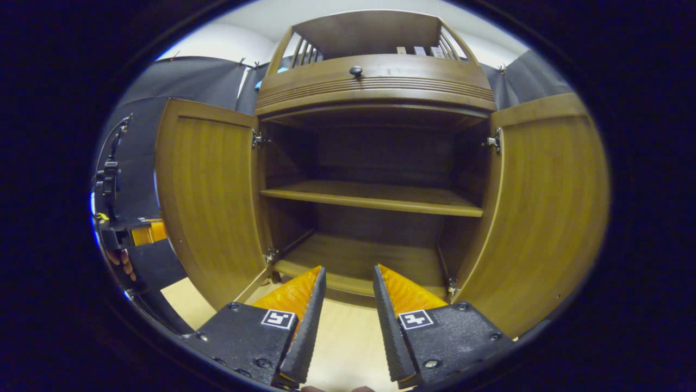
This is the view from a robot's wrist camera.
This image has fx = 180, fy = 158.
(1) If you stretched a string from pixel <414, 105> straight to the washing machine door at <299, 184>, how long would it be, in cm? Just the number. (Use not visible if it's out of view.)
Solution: not visible
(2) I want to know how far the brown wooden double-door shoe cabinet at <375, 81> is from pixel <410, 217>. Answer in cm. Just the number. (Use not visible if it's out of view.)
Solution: 46.0
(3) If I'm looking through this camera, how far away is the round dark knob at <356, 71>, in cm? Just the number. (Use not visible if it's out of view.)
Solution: 23.9
